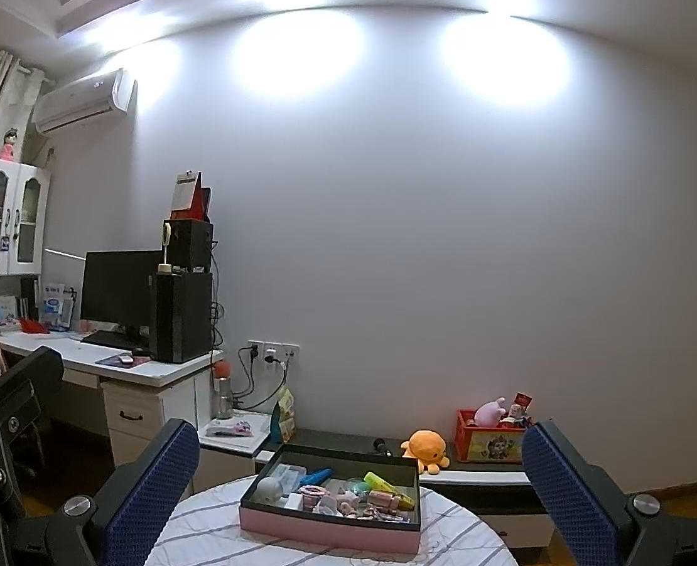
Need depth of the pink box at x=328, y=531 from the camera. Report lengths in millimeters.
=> 484 millimeters.
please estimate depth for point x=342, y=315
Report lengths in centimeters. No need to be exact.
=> Looks like 167 centimeters.
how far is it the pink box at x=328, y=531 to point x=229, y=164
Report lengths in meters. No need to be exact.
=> I get 1.67 meters.
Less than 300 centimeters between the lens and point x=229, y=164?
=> yes
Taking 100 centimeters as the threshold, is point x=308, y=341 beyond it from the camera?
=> yes
